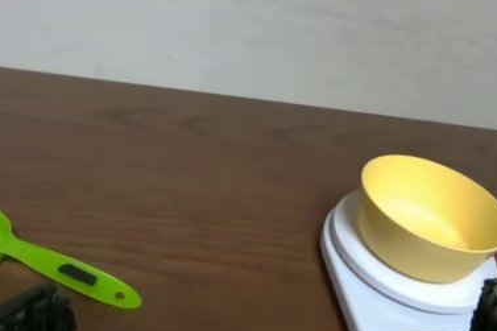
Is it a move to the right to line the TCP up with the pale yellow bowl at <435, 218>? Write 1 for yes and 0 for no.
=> 1
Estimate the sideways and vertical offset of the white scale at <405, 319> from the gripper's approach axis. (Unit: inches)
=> The in-plane displacement from the gripper axis to the white scale at <405, 319> amounts to 3.6 inches right and 6.2 inches down.
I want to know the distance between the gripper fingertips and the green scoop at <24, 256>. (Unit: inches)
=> Estimated at 10.2 inches.
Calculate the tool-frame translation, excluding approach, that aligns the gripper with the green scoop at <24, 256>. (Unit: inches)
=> To line the gripper up with the green scoop at <24, 256> in its own frame, it should move 6.7 inches left and 4.4 inches down.
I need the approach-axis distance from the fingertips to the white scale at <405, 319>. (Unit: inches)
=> 5.9 inches or so.
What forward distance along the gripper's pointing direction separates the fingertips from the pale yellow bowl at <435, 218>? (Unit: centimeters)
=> It's 24.8 centimeters.
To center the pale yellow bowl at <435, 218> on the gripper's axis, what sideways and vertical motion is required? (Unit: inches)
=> The gripper should go 5.6 inches right and 5.5 inches down.
